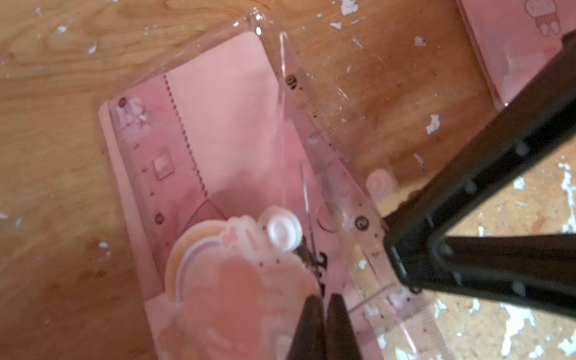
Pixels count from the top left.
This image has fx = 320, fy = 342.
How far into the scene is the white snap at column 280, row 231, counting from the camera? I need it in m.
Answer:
The camera is 0.130 m from the white snap at column 280, row 231.
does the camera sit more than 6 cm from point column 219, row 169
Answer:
Yes
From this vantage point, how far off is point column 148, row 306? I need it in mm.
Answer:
About 140 mm from the camera.
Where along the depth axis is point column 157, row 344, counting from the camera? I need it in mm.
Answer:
Maybe 138 mm.
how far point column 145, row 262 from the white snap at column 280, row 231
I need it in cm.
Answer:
Roughly 5.7 cm in a straight line.
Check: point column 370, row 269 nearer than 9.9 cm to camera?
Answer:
No
